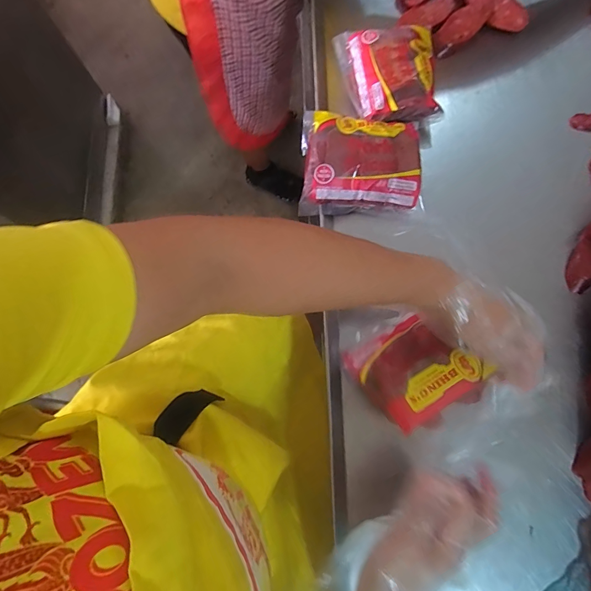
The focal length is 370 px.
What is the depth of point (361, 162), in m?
0.41
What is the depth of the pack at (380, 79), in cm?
46.1
